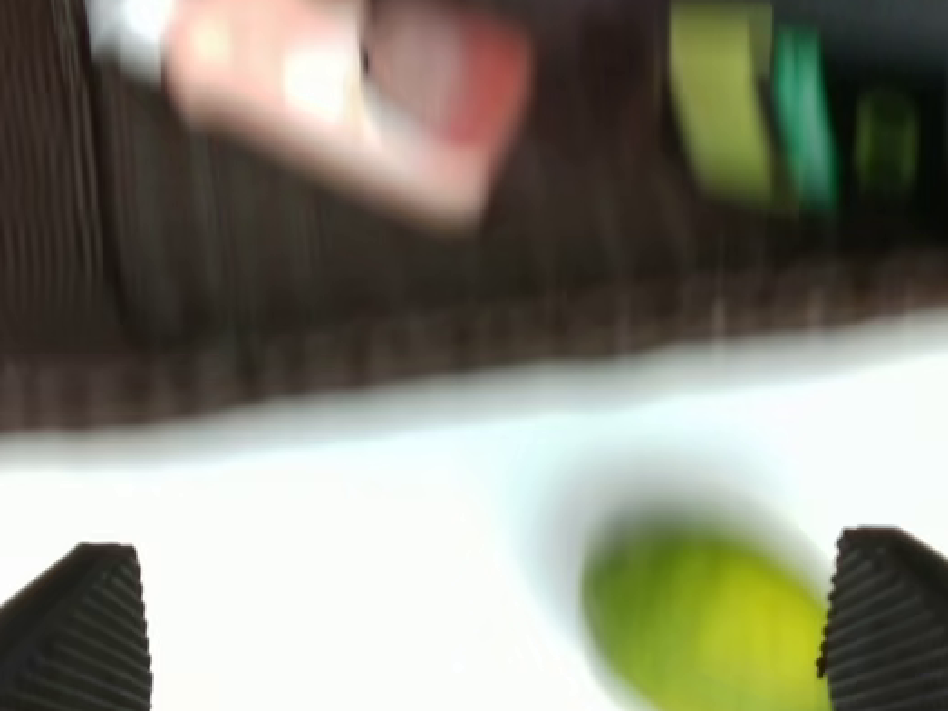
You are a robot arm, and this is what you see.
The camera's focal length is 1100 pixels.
- Looking at this frame, how far are the fingertips from the green fruit at pixel column 706, row 633? Don't use digits.
- fifteen centimetres
